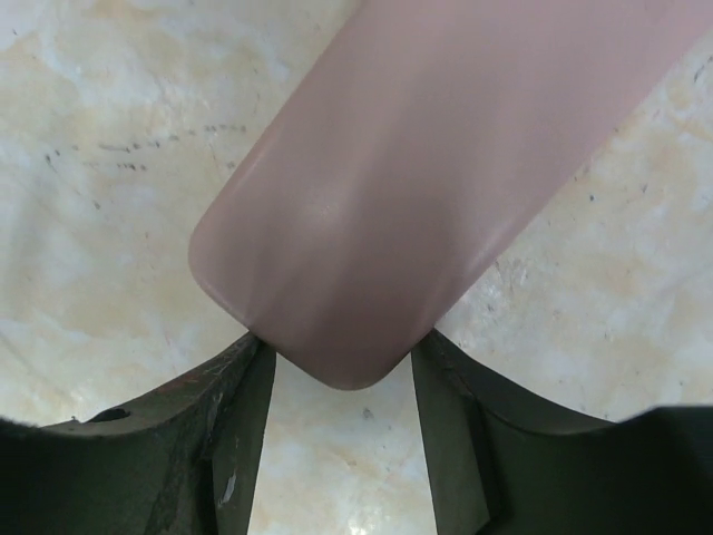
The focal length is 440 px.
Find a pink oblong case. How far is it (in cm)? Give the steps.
Pixel: (443, 116)
Opposite edges: (339, 35), (533, 215)
Span in the image = √((533 − 339)² + (215 − 35)²) = 265 px
Real span ≈ 7.0 cm
Distance = focal length × real span ÷ span in the image = 440 × 7.0 ÷ 265 = 11.6 cm
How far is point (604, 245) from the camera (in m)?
0.14
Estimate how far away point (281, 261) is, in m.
0.12
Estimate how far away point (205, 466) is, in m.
0.07
